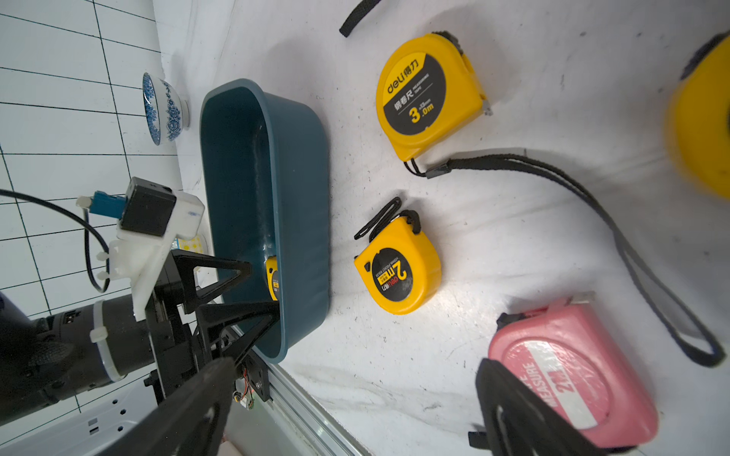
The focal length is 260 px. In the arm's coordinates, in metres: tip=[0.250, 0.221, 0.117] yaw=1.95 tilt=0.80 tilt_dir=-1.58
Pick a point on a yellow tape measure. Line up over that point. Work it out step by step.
Yellow tape measure: at (399, 263)
Where the gripper would land: (465, 288)
Error right in the image ≈ -0.035 m
Error up in the image ≈ 0.014 m
Image right, in the arm's axes = (cos(yaw), sin(yaw)) = (cos(1.95), sin(1.95)) = (-0.370, 0.929)
Image up, in the arm's axes = (-sin(yaw), cos(yaw)) = (-0.929, -0.370)
Move = error right × image right + error up × image up = -0.035 × (-0.370, 0.929) + 0.014 × (-0.929, -0.370) = (0.000, -0.038) m
Goal = tip + move = (0.250, 0.221) + (0.000, -0.038) = (0.250, 0.183) m
Distance to move = √(0.000² + (-0.038)²) = 0.038 m
Lined up to begin with (within 0.02 m)? 0.038 ≥ 0.02, so no
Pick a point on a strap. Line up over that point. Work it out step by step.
Strap: at (508, 162)
Where the gripper would land: (465, 288)
Error right in the image ≈ 0.019 m
Error up in the image ≈ 0.074 m
Image right, in the arm's axes = (cos(yaw), sin(yaw)) = (cos(1.95), sin(1.95)) = (-0.370, 0.929)
Image up, in the arm's axes = (-sin(yaw), cos(yaw)) = (-0.929, -0.370)
Move = error right × image right + error up × image up = 0.019 × (-0.370, 0.929) + 0.074 × (-0.929, -0.370) = (-0.076, -0.010) m
Goal = tip + move = (0.250, 0.221) + (-0.076, -0.010) = (0.174, 0.211) m
Distance to move = √((-0.076)² + (-0.010)²) = 0.077 m
Lined up to begin with (within 0.02 m)? 0.077 ≥ 0.02, so no
